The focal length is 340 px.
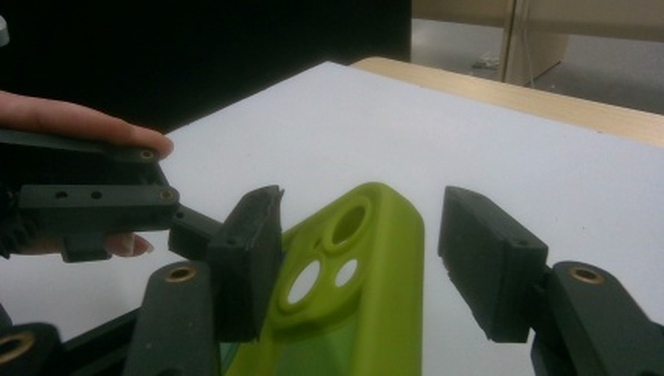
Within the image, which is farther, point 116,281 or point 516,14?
point 516,14

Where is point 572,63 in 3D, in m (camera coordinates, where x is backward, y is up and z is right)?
(-1.794, 0.665, 1.279)

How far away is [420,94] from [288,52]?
708 mm

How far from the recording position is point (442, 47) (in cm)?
227.5

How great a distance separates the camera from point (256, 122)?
425 mm

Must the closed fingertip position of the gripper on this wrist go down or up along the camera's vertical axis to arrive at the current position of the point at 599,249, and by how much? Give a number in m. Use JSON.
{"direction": "down", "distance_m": 0.032}

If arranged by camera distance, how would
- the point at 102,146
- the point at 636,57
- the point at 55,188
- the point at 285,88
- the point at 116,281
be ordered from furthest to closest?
the point at 636,57, the point at 285,88, the point at 116,281, the point at 102,146, the point at 55,188

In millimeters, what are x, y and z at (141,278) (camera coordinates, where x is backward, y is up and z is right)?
(-257, -68, -144)

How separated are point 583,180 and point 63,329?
0.393m

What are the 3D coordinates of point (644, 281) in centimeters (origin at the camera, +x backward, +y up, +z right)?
(-19.2, -5.3, 17.7)

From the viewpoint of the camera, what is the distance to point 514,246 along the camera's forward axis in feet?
0.215

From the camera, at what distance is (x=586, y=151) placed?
287mm

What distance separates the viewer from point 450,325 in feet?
0.627

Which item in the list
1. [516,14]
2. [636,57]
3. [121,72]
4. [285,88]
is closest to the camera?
[285,88]

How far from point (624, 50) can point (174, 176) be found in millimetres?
2376

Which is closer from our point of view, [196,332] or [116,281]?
[196,332]

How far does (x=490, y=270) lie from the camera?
0.233 feet

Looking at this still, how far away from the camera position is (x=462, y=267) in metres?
0.083

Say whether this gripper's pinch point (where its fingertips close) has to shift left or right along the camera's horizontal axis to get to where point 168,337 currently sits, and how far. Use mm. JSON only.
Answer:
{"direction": "left", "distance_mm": 33}

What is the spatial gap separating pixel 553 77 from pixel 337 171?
185.8 cm

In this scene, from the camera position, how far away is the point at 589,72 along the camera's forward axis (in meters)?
1.685

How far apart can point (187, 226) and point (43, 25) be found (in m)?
0.720

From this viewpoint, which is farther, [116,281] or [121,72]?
[121,72]

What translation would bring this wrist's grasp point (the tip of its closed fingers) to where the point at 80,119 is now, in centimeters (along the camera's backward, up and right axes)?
(-2.4, 3.4, -11.0)

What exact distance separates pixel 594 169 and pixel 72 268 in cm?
42.9

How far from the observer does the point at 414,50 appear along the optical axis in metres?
2.326

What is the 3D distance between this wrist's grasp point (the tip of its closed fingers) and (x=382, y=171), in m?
0.204
